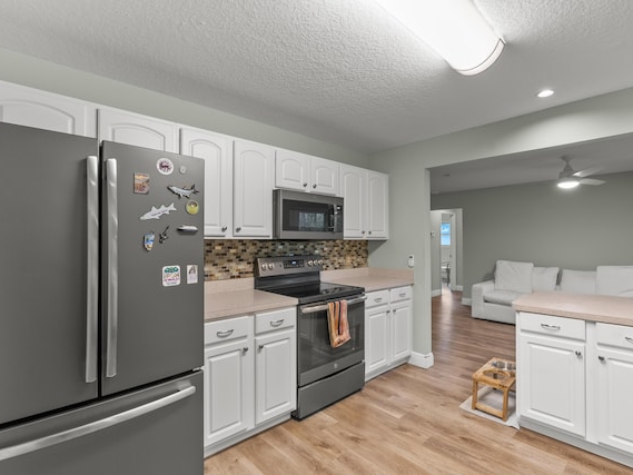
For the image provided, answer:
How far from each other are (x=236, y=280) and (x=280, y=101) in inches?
59.4

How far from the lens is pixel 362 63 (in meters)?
2.01

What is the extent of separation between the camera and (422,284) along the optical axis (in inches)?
139

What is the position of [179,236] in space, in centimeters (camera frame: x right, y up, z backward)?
(-67, 1, -161)

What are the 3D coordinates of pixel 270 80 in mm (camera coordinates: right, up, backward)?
(-309, 1073, -2228)

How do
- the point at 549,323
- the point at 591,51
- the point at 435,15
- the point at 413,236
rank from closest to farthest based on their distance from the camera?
the point at 435,15 < the point at 591,51 < the point at 549,323 < the point at 413,236

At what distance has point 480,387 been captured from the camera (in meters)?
2.96

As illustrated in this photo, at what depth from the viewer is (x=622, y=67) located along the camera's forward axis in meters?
1.98

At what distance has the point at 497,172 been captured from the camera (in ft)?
16.5

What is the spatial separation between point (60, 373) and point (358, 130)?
2878mm

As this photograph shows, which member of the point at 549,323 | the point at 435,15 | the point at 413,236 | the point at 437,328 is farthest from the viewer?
the point at 437,328

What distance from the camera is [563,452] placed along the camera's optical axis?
2.07 metres

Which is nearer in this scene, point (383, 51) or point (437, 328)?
point (383, 51)

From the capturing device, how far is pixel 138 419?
144 cm

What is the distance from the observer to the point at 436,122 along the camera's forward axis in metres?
3.01

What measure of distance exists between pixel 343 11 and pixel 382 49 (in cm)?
40

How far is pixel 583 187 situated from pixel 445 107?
14.2ft

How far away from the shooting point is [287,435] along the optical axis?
2293 mm

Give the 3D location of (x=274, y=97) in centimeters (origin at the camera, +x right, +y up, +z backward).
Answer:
(-32, 107, -248)

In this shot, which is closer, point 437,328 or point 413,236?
point 413,236

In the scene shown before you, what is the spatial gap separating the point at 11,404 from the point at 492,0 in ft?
8.32

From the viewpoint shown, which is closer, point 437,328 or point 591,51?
point 591,51

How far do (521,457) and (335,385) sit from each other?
1.34 metres
